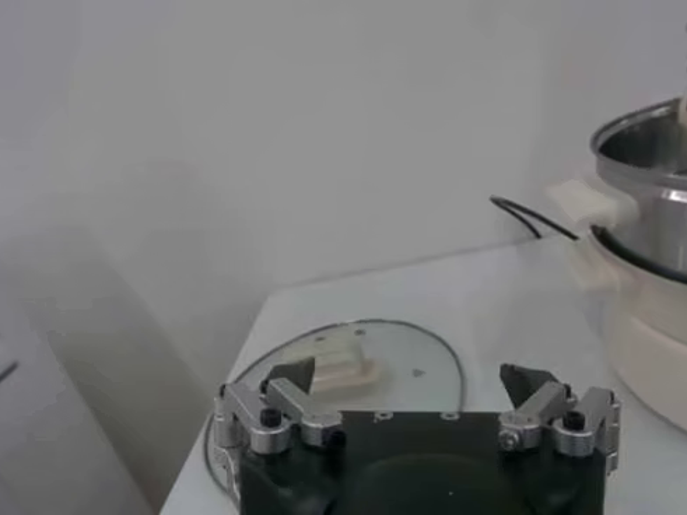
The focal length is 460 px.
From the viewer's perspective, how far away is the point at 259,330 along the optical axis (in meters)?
0.691

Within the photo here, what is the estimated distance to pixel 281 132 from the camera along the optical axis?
2.278 feet

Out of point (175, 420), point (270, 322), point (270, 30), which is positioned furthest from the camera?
point (175, 420)

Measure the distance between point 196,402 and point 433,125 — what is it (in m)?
0.687

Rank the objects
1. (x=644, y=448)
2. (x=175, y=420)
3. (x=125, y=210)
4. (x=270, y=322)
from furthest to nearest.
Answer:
(x=175, y=420), (x=125, y=210), (x=270, y=322), (x=644, y=448)

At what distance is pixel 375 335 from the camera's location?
594mm

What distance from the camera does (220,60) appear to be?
66.2cm

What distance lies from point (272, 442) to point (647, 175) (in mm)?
290

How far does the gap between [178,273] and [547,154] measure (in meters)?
0.630

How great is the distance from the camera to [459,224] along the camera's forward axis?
2.375 feet

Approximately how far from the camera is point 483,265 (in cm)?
69.2

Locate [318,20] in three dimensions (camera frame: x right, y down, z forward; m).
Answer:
(-0.033, -0.320, 0.626)

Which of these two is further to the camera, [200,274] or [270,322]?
[200,274]

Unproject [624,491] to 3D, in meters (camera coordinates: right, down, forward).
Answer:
(0.211, 0.176, 0.325)

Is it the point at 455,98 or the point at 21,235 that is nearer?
the point at 455,98

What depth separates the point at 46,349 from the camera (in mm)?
742

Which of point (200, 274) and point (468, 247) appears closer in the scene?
point (468, 247)

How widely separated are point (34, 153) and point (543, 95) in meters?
0.770

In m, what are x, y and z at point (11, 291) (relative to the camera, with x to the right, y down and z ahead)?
(-0.476, 0.049, 0.703)

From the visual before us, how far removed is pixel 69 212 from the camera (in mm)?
785

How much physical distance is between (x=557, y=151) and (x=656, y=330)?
39.3 cm

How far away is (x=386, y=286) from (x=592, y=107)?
39.7 centimetres

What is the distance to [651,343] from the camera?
346 millimetres
